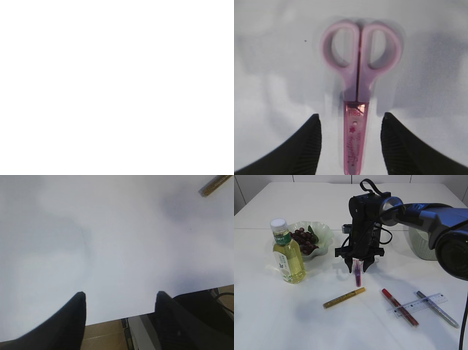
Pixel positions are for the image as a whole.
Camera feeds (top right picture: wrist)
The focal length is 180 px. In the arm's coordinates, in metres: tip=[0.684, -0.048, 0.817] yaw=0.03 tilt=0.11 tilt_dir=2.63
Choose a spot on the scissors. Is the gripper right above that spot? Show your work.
Scissors: pixel (358, 109)
Spot straight below the gripper: (351, 110)
Offset right in the picture ≈ 0.005 m
Offset up in the picture ≈ 0.001 m
Picture right, in the arm's axes = (cos(yaw), sin(yaw)) = (cos(0.03), sin(0.03)) = (1.000, 0.030)
Picture up, in the arm's axes = (-sin(yaw), cos(yaw)) = (-0.030, 1.000)
Move = offset right · picture right + offset up · picture up = 0.005 · (1.000, 0.030) + 0.001 · (-0.030, 1.000) = (0.005, 0.001) m
New position = tip + move = (0.684, -0.048) + (0.005, 0.001) = (0.689, -0.047) m
Distance to move = √(0.005² + 0.001²) = 0.005 m
Lined up (within 0.02 m)? 0.005 < 0.02, so yes
